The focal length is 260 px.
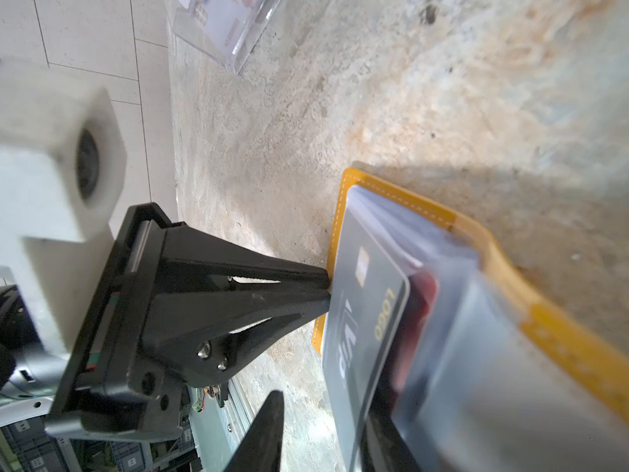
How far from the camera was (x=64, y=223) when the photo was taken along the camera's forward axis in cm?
6.5

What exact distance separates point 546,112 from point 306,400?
0.630 feet

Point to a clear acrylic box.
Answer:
(234, 33)

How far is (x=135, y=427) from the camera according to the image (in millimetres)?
99

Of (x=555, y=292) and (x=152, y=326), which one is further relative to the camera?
(x=152, y=326)

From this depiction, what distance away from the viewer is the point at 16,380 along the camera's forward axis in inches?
4.44

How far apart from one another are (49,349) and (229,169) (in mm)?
203

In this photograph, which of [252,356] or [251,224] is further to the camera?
[251,224]

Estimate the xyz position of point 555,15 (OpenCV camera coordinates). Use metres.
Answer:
(0.058, -0.049, 0.067)

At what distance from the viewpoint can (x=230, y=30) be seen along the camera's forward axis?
7.68 inches

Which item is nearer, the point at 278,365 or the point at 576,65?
the point at 576,65

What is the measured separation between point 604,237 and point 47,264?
145 mm

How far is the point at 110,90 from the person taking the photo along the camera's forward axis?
1.638ft

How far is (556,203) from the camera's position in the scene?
67 mm

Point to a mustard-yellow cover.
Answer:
(589,360)

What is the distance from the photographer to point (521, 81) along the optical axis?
0.238 ft

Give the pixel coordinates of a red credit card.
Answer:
(422, 314)

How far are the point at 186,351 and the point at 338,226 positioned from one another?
8.5 cm

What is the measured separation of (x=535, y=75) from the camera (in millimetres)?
70

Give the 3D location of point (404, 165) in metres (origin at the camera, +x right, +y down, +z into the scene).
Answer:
(0.035, -0.025, 0.103)
